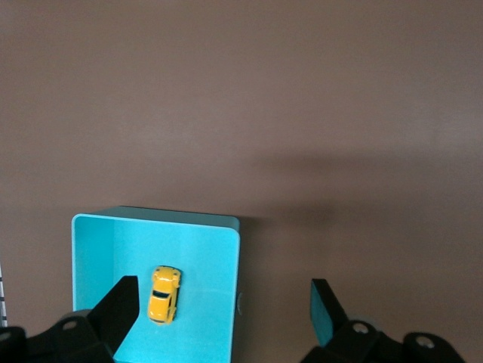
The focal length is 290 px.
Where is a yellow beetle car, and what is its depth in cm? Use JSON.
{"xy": [161, 306], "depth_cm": 49.8}
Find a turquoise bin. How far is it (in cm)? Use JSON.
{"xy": [119, 241], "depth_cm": 52.9}
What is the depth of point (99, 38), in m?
0.481
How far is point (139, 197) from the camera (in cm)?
51.2
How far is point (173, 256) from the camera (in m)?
0.524
